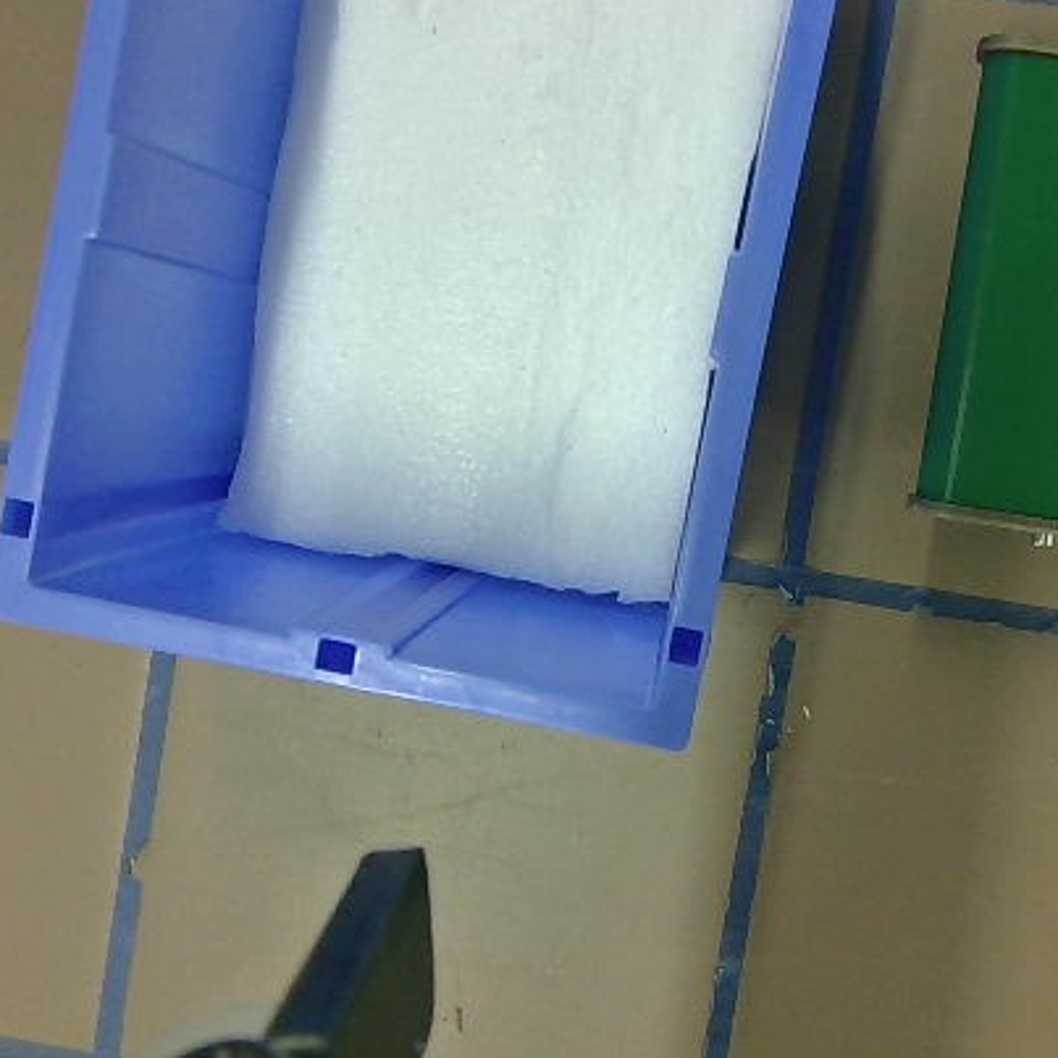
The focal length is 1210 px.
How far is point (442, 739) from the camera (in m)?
0.477
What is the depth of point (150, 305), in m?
0.377
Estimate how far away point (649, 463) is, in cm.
44.2
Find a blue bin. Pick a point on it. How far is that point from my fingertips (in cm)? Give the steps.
Where the fingertips would meet: at (791, 873), depth ≈ 16.0 cm
Blue bin: at (116, 550), depth ≈ 37.7 cm
Forward = object depth - fingertip depth = 37.7 - 16.0 = 21.7 cm
Right of the fingertips ≈ -19.4 cm
Down from the fingertips ≈ -2.2 cm
Distance = √(forward² + right² + down²) = √(21.7² + (-19.4)² + (-2.2)²) = 29.2 cm
